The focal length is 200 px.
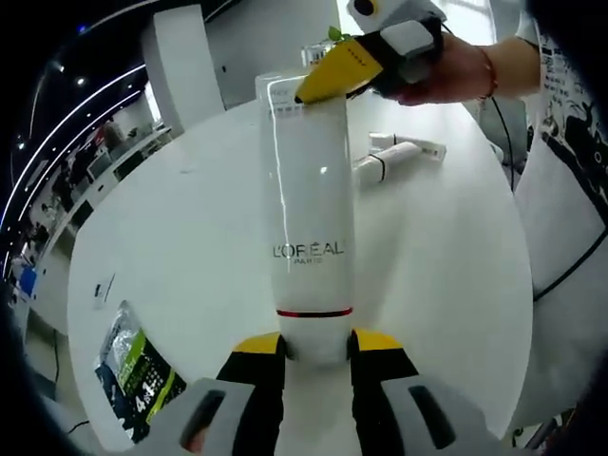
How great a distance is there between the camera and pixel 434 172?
0.232 meters

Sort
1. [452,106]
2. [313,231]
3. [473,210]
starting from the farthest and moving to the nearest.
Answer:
[452,106]
[473,210]
[313,231]

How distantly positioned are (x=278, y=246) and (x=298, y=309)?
32 mm

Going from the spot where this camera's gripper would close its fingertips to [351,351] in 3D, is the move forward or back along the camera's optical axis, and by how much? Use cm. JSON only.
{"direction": "back", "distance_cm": 3.3}

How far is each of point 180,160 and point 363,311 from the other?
1.765 ft

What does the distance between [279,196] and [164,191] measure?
1.181ft

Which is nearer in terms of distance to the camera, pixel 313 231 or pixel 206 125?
pixel 313 231

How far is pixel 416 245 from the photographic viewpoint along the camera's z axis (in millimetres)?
160

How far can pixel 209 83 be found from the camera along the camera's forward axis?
1.712 metres

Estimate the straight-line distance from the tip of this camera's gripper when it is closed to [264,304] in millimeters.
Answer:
39

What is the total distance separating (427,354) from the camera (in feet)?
0.333

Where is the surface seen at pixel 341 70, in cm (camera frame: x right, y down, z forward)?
(1.3, -7.6, 6.6)

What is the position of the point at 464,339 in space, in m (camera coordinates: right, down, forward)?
(0.110, 0.073, 0.100)

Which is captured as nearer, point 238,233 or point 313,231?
point 313,231

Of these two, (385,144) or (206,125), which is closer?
(385,144)

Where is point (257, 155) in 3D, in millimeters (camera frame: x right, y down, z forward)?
(-96, -146, 320)

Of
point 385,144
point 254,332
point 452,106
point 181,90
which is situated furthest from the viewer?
point 181,90

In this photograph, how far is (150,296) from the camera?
156 millimetres

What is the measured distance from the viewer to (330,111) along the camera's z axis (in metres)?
0.081

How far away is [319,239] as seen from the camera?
0.088 m

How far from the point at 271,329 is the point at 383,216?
143 mm

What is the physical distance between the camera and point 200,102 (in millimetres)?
1780

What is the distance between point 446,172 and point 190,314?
1.151 ft

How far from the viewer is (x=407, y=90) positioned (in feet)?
0.394

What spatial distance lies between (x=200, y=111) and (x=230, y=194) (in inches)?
101.85

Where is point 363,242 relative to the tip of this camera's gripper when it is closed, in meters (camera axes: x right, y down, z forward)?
(0.047, -0.047, 0.046)

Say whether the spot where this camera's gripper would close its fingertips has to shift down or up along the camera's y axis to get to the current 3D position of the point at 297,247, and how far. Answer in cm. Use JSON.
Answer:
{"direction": "up", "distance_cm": 4.7}
